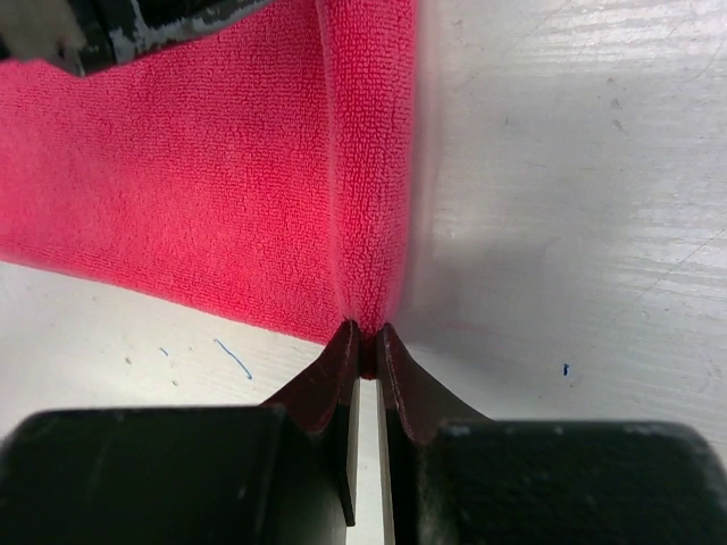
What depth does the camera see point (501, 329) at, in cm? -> 14.3 centimeters
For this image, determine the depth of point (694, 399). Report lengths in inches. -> 5.0 inches
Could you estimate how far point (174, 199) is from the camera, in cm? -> 17.4 centimeters
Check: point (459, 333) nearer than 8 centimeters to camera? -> no
